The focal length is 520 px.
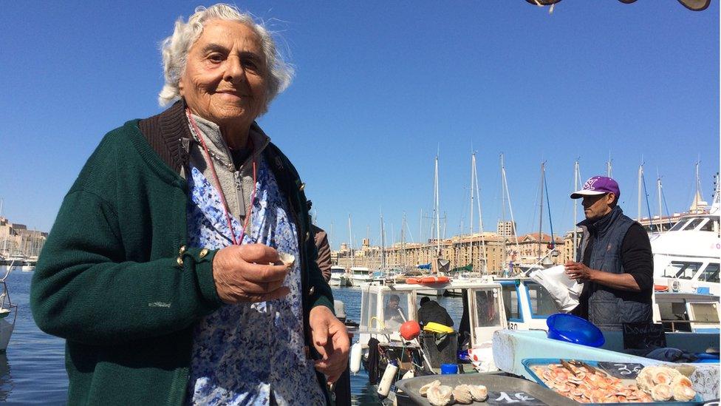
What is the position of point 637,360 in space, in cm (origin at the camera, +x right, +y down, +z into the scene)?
(123, 70, 233)

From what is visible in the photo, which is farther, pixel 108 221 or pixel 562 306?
pixel 562 306

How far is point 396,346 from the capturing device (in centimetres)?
982

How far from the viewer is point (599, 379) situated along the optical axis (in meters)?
2.05

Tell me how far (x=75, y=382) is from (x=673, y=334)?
3.55 metres

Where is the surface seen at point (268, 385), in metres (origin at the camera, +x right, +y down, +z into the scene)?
(-0.27, 0.53, 1.51)

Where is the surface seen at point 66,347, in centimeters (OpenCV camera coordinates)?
(-77, 37, 136)

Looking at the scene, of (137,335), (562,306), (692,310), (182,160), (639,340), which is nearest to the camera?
(137,335)

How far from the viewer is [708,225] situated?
2152cm

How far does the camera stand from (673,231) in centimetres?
2106

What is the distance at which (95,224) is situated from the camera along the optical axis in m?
1.26

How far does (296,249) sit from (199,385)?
548mm

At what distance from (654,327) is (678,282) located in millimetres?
16392

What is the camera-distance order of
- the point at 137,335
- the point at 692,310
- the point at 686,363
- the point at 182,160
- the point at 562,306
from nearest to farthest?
the point at 137,335
the point at 182,160
the point at 686,363
the point at 562,306
the point at 692,310

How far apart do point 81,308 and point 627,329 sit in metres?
3.08

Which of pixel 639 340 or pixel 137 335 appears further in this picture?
pixel 639 340

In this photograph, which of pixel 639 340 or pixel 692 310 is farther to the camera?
pixel 692 310

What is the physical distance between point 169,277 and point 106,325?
17cm

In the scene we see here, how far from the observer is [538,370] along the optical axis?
7.13 ft

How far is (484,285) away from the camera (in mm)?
11305

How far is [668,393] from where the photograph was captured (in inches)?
73.3

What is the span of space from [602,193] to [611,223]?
0.84 feet

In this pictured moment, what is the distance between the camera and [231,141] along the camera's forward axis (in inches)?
67.4
